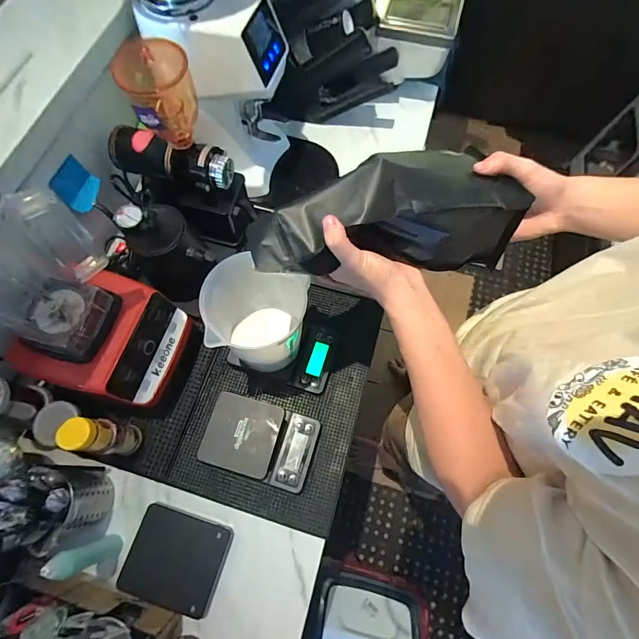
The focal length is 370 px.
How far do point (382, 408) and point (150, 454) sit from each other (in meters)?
0.917

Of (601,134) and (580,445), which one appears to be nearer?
(580,445)

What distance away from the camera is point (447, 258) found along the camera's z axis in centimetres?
43.1

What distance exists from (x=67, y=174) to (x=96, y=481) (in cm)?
52.4

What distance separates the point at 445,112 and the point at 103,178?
66.32 inches

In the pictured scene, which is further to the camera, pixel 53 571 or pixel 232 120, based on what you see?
pixel 232 120

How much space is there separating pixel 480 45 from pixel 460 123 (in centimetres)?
32.6

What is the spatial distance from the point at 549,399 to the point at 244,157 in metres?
0.746

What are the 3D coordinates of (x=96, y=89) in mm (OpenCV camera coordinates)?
(-378, -388, 621)

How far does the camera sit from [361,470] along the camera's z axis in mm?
1340

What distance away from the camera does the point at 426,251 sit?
16.51 inches

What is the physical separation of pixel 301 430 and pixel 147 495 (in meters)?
0.280

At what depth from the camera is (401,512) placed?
1.302 metres

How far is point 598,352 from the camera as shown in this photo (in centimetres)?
26.3

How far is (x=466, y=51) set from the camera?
156.6cm

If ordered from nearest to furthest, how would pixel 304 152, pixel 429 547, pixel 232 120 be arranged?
pixel 232 120 → pixel 304 152 → pixel 429 547

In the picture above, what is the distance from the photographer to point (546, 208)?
44.9cm

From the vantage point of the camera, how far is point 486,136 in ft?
6.117

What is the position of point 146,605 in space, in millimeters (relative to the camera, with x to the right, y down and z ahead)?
(-260, 429, 529)

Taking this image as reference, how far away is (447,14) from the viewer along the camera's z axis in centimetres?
84.3

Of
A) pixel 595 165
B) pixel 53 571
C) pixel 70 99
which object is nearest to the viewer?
pixel 53 571

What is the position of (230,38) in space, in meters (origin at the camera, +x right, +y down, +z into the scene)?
(-0.135, -0.423, 0.561)

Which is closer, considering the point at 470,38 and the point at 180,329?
the point at 180,329
